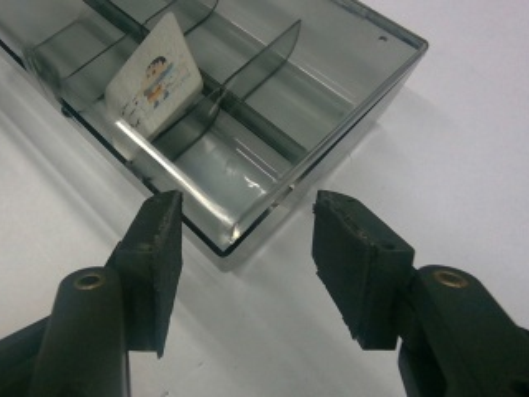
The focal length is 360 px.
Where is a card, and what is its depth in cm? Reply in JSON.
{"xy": [156, 85], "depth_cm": 16.3}
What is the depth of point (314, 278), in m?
0.16
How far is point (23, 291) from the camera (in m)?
0.16
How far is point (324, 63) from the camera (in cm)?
20.3
